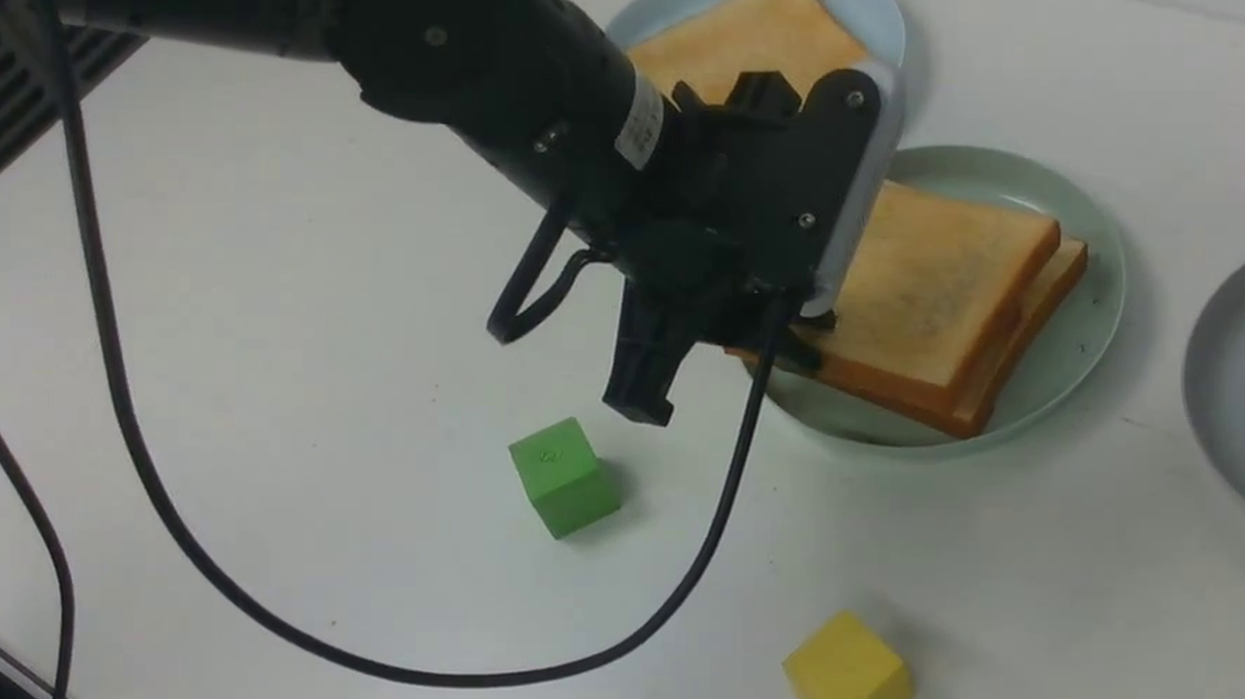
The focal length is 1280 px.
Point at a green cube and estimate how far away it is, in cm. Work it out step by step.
Pixel: (571, 489)
Edges: (540, 432), (589, 524)
Apparent span = sqrt((589 - 540)^2 + (524 - 432)^2) = 104 px
True span ≈ 4.8 cm
Depth = focal length * true span / apparent span = 1280 * 4.8 / 104 = 59.1 cm
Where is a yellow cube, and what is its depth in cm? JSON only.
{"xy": [848, 672], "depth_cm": 49.5}
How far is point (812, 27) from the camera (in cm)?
71.9
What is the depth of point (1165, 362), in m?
0.580
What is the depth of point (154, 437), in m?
0.690
